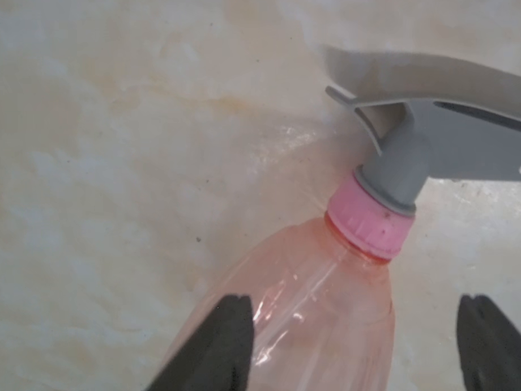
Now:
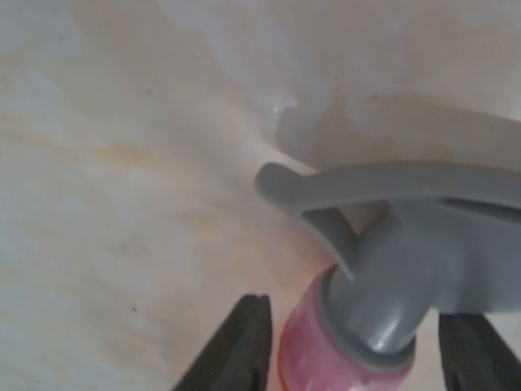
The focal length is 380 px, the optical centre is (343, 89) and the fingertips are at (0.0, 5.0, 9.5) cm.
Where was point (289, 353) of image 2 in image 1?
[334, 208]
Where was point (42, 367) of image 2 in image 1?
[97, 309]
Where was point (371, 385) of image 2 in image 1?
[391, 218]
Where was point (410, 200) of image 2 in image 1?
[419, 103]
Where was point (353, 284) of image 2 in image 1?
[381, 158]
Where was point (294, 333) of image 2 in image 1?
[337, 197]
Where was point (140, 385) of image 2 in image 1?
[179, 322]
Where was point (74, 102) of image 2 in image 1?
[205, 66]
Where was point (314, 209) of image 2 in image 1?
[361, 107]
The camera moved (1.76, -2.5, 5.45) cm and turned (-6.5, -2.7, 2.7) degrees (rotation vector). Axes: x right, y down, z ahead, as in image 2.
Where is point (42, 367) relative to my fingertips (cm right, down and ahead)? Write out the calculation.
In image 1: (97, 309)
Lens distortion: small
With the camera's turn undone = (97, 309) rotated by (6.5, 2.7, -2.7) degrees = (143, 260)
Parallax in y = 260 - 367 = -107 px
Pixels from centre = 260 - 89 = 171 px
Depth = (focal length * move down - pixels from centre * move ahead) / parallax = (380 * (-2.5) - 171 * 5.45) / (-107) = (-950 - 931.95) / (-107) = -1881.95 / (-107) = 17.6 cm
Right of the camera: about -14.0 cm
Down from the camera: about 12.0 cm
From the fingertips = (right, down, depth) - fingertips = (-14.0, 12.0, 17.6) - (0.0, 5.0, 9.5) = (-14.0, 7.0, 8.1) cm
Between the fingers? no
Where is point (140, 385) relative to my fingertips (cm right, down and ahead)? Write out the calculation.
In image 1: (179, 322)
Lens distortion: small
With the camera's turn undone = (179, 322) rotated by (6.5, 2.7, -2.7) degrees = (218, 269)
Parallax in y = 269 - 385 = -116 px
Pixels from centre = 269 - 89 = 180 px
Depth = (focal length * move down - pixels from centre * move ahead) / parallax = (380 * (-2.5) - 180 * 5.45) / (-116) = (-950 - 981) / (-116) = -1931 / (-116) = 16.6 cm
Right of the camera: about -8.9 cm
Down from the camera: about 12.1 cm
From the fingertips = (right, down, depth) - fingertips = (-8.9, 12.1, 16.6) - (0.0, 5.0, 9.5) = (-8.9, 7.1, 7.1) cm
Between the fingers? no
